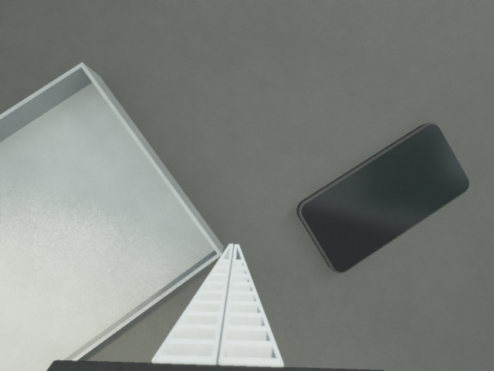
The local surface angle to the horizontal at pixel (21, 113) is 90 deg.
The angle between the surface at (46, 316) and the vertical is 90 deg.
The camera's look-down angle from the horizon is 86 deg.
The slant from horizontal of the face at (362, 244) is 0 deg.
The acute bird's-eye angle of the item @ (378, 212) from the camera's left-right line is 32 deg.
